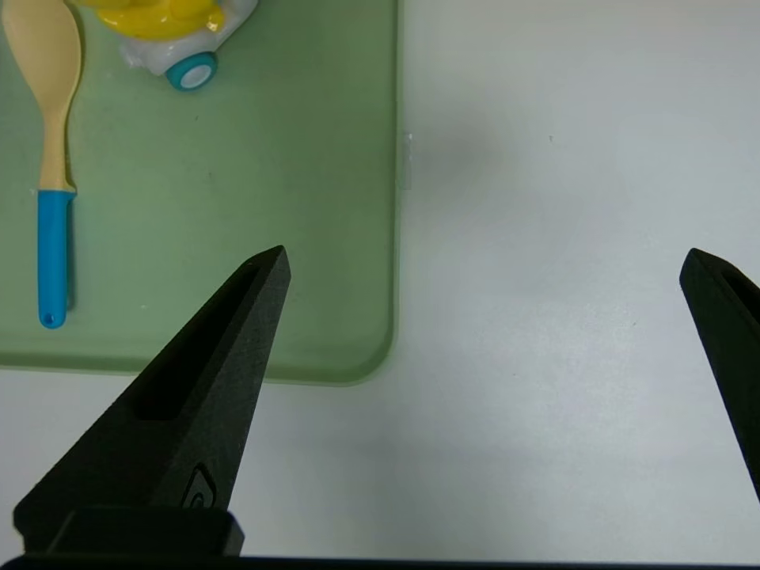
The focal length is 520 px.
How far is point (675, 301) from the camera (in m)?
0.28
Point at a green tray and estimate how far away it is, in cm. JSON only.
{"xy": [225, 171], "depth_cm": 28.8}
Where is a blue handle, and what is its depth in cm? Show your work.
Position in the image: (52, 199)
Opposite edges: (49, 328), (56, 191)
Span in the image = √((56 − 49)² + (328 − 191)²) = 137 px
Physical span ≈ 7.7 cm
Depth = focal length × physical span ÷ span in the image = 520 × 7.7 ÷ 137 = 29.2 cm
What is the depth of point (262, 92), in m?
0.28
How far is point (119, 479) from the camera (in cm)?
6.3
